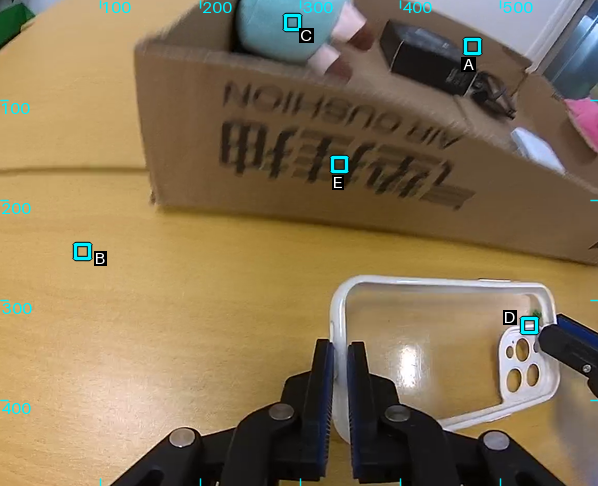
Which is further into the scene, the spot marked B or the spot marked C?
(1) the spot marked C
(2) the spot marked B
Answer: (1) the spot marked C
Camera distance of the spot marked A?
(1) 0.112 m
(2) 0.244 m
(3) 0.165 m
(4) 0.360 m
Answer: (4) 0.360 m
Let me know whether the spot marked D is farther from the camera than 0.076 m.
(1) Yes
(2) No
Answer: (1) Yes
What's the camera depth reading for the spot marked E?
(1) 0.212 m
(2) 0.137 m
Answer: (2) 0.137 m
